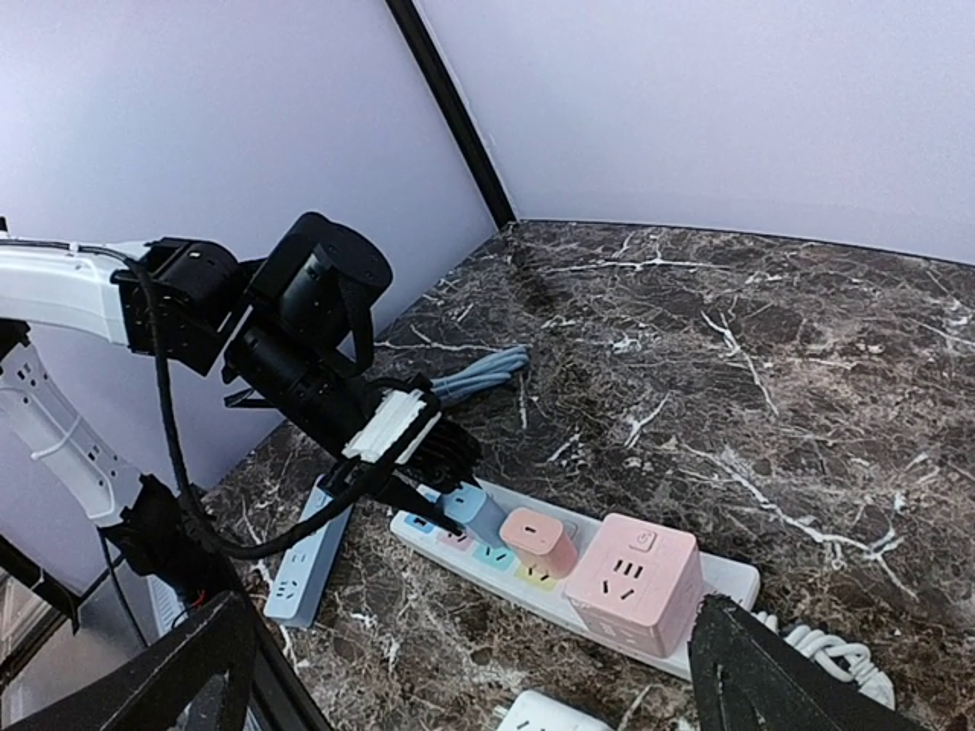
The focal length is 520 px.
For alignment with the long white power strip at (495, 570), would you move the gripper left or right?
right
For alignment with the small pink plug at (537, 536), would you move the gripper left or right?
right
how far ahead of the gripper tips is the long white power strip at (495, 570) along its axis
204 millimeters
What's the forward offset of the small pink plug at (537, 536) from the fingertips along the tool axis?
184 millimeters
